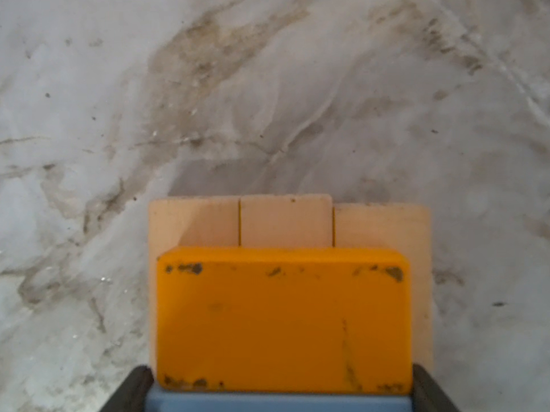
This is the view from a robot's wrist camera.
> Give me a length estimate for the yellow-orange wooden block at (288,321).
5.7 centimeters
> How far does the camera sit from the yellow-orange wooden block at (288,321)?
8.5 centimeters
